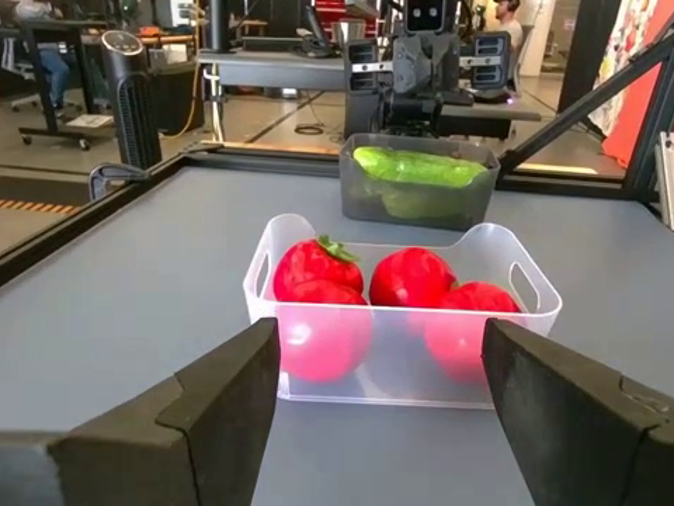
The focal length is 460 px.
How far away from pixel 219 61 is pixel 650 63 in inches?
33.91

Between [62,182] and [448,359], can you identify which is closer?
[448,359]

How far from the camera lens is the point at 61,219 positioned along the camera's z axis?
52.2 centimetres

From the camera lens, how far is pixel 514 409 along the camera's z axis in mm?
89

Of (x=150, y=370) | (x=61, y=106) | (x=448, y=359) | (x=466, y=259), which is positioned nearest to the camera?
(x=448, y=359)

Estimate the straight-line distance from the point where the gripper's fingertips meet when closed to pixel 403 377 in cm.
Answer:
19.8

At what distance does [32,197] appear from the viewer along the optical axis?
3.001 meters

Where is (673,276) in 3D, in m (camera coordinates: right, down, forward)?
(0.361, 0.025, 0.479)

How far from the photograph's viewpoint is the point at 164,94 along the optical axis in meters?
4.234

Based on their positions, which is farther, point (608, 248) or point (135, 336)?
point (608, 248)

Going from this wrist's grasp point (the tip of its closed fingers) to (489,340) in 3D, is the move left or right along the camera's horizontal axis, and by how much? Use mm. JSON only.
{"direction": "right", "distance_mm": 23}

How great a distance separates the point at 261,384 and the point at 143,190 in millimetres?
634

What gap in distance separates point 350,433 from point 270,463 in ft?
0.176

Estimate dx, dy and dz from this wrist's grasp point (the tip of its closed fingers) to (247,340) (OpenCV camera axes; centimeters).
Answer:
(-2.9, -0.3, -1.8)

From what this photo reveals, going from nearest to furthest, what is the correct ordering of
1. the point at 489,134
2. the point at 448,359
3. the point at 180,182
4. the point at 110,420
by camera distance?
the point at 110,420 → the point at 448,359 → the point at 180,182 → the point at 489,134

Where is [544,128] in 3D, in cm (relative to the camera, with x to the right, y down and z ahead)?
(32.1, -19.2, 69.9)

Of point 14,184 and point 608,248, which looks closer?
point 608,248

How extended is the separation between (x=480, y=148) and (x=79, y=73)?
16.431 ft

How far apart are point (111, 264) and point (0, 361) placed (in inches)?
5.88

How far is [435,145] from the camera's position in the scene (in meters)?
0.612

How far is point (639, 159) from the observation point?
2.233ft

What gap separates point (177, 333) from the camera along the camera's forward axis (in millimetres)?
373

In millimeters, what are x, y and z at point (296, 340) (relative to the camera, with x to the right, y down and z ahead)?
(-25, 54, 280)

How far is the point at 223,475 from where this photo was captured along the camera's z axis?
7.1 cm

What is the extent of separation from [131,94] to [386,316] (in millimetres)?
1505

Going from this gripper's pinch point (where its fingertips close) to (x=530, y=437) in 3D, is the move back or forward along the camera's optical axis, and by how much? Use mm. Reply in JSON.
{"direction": "back", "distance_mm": 26}

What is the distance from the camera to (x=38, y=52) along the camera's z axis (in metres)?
4.185
